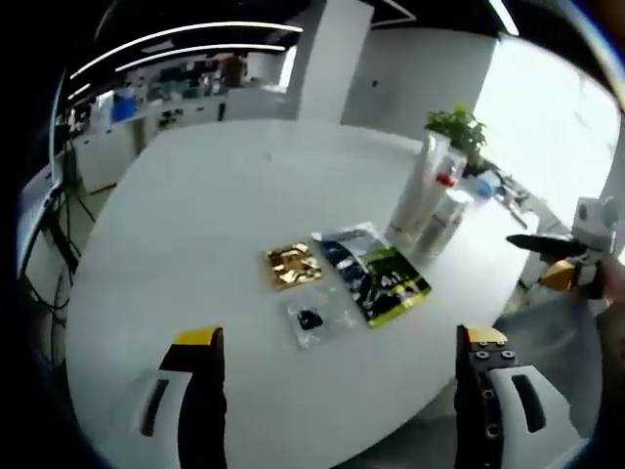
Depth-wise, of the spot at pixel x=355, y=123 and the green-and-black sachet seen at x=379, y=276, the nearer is the green-and-black sachet seen at x=379, y=276.
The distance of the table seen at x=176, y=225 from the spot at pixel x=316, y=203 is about 25 cm.
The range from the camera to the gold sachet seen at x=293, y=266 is 26 cm.
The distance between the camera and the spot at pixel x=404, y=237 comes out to 32 cm.
